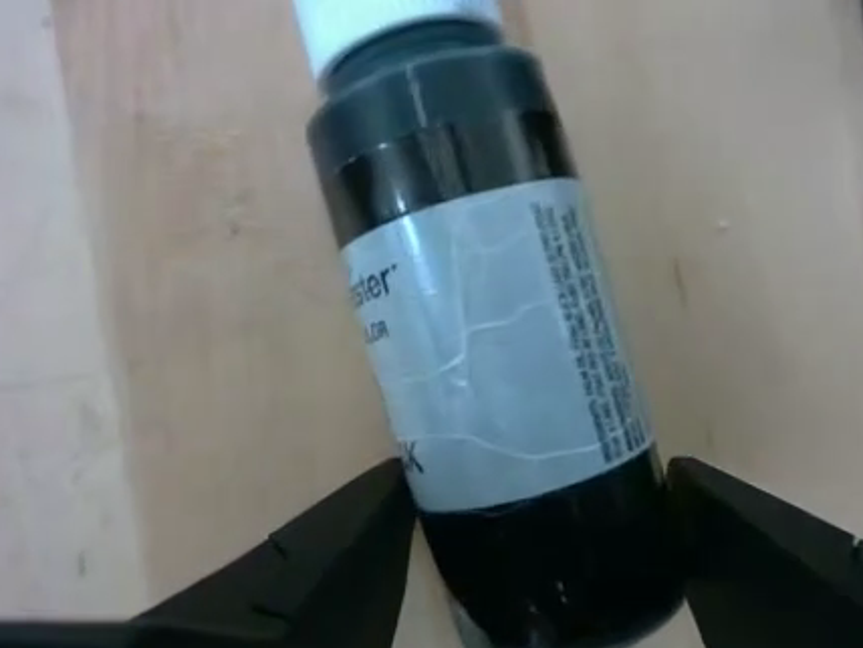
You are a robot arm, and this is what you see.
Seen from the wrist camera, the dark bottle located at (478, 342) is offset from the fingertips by 1 centimeter left.
